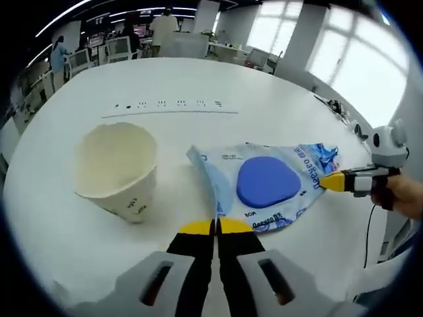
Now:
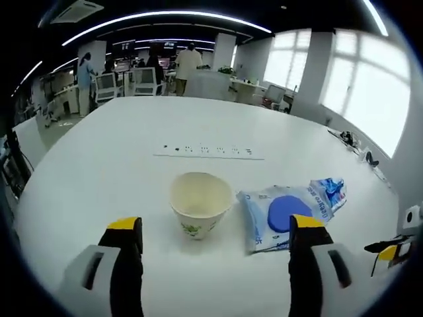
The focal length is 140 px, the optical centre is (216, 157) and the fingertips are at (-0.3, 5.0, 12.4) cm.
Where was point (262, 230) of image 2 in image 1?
[228, 205]
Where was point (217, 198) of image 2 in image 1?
[141, 160]
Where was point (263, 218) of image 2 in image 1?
[229, 186]
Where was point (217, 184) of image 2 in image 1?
[138, 137]
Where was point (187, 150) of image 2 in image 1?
[140, 107]
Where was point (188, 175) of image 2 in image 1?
[98, 131]
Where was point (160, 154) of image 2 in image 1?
[109, 115]
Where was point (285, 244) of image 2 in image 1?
[265, 225]
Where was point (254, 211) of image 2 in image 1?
[215, 176]
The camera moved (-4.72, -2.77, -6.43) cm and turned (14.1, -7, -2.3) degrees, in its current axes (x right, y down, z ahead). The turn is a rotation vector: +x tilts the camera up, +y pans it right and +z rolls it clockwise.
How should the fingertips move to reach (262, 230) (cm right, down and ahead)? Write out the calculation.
Same point in image 1: (228, 205)
Lens distortion: too large to triangulate
Estimated depth ≈ 19.1 cm
Right of the camera ≈ 7.4 cm
Down from the camera ≈ 11.7 cm
Offset = (right, down, depth) - fingertips = (7.4, 11.7, 19.1) - (-0.3, 5.0, 12.4) = (7.7, 6.7, 6.7) cm
Between the fingers? no
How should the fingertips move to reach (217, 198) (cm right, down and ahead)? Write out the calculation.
Same point in image 1: (141, 160)
Lens distortion: small
Corrected for the turn = (141, 160) rotated by (-14.1, 7, 2.3) degrees = (159, 192)
Disparity in x = 159 - 217 = -58 px
Pixels from centre = 159 - 216 = -57 px
Depth = (focal length · move right - pixels from centre · move ahead) / disparity = (140 · (-4.72) - (-57) · (-6.43)) / (-58) = (-660.8 - 366.51) / (-58) = -1027.31 / (-58) = 17.7 cm
Right of the camera ≈ 0.1 cm
Down from the camera ≈ 5.4 cm
Offset = (right, down, depth) - fingertips = (0.1, 5.4, 17.7) - (-0.3, 5.0, 12.4) = (0.4, 0.4, 5.3) cm
Between the fingers? no
